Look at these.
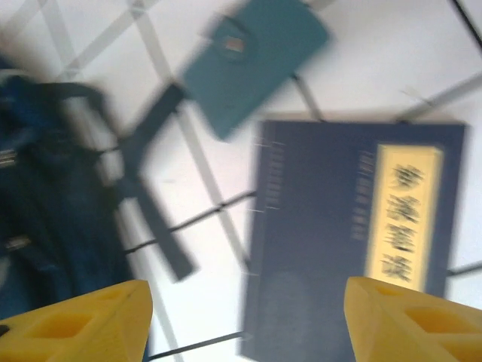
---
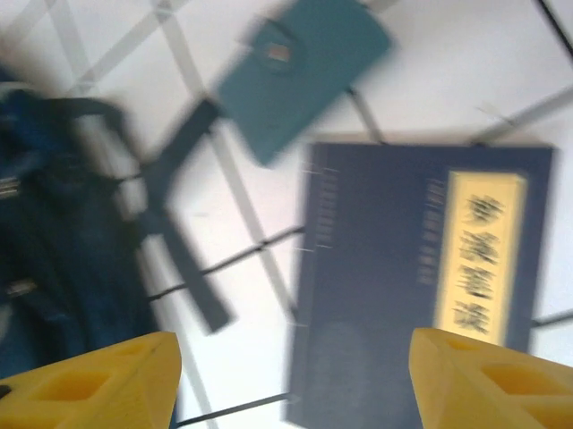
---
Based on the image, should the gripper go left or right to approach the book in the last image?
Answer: right
